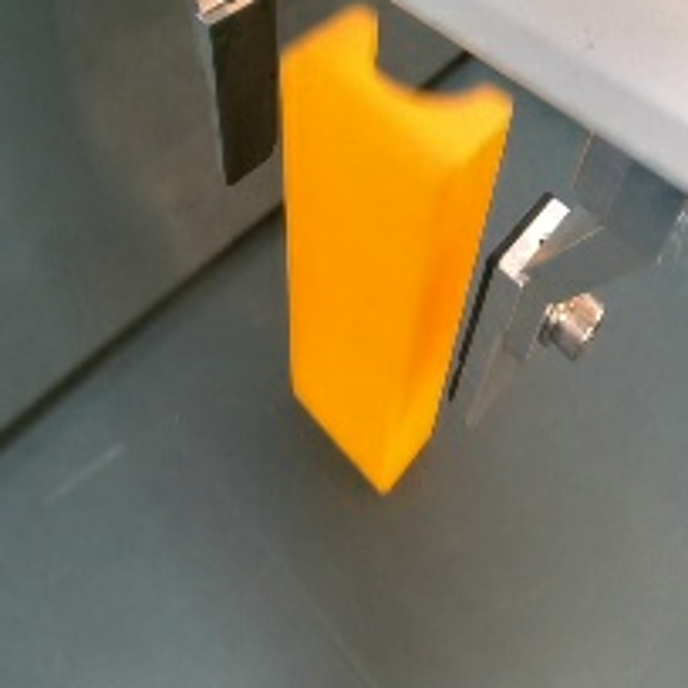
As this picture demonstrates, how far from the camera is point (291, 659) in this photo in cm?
15.5

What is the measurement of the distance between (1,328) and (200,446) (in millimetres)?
75

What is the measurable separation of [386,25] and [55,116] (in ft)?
0.545

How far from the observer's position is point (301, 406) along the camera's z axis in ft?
0.652

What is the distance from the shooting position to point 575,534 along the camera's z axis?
0.180 meters

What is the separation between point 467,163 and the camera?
0.110 meters

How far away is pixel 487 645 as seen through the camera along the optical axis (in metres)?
0.161

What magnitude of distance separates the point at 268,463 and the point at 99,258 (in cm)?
8.7

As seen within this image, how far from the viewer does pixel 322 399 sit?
0.184m

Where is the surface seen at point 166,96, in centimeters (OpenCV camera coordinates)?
(-7.1, -7.5, 21.0)

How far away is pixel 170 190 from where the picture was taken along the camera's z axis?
211 millimetres

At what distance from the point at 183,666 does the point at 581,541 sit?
132 mm

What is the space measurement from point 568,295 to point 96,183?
0.169 meters

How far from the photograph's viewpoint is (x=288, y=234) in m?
0.154

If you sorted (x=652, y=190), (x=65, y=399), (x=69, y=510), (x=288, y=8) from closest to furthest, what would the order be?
1. (x=652, y=190)
2. (x=69, y=510)
3. (x=65, y=399)
4. (x=288, y=8)

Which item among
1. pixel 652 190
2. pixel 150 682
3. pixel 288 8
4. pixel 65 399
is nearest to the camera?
pixel 652 190

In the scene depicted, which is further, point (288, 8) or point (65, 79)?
point (288, 8)

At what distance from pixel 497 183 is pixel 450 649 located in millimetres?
173

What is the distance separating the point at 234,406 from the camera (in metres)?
0.197

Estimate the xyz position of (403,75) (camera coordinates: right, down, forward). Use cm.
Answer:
(3.1, -10.6, 28.3)

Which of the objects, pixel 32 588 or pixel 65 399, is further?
pixel 65 399

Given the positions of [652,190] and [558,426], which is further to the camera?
[558,426]

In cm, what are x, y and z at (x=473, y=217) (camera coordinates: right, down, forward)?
(3.1, -2.2, 12.7)
